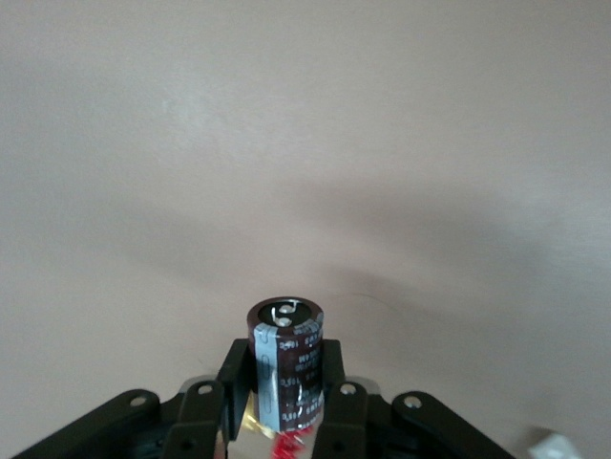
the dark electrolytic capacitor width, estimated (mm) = 25
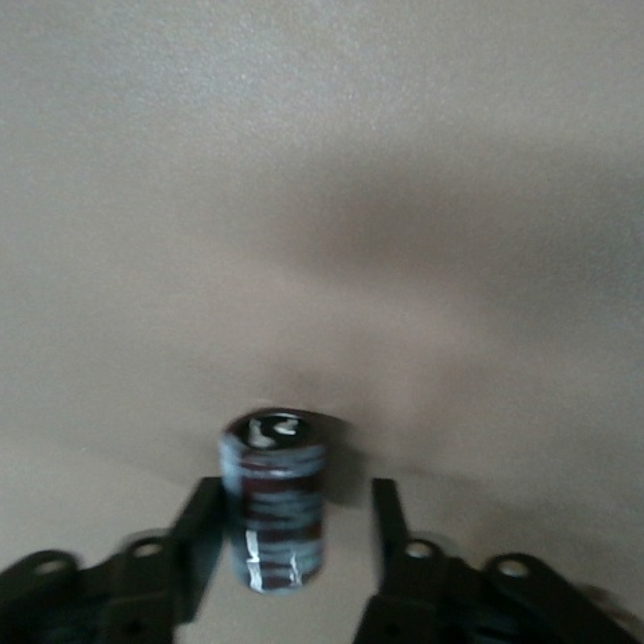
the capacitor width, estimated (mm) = 27
